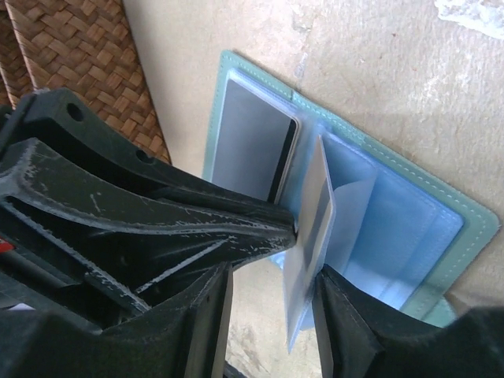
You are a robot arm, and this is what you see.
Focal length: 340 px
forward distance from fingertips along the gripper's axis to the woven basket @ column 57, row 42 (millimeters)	163
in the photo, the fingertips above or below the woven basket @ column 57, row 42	below
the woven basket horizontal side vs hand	left
